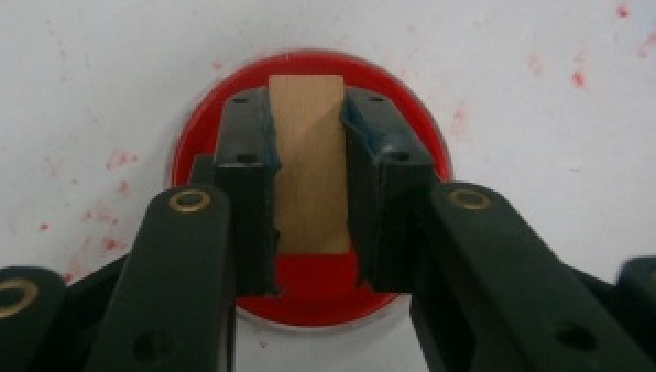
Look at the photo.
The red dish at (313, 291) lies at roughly 0.13 m from the camera.
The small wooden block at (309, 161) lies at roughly 0.10 m from the camera.
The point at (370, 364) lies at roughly 0.14 m from the camera.
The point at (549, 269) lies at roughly 0.07 m from the camera.
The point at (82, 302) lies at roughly 0.07 m from the camera.
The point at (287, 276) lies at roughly 0.13 m from the camera.
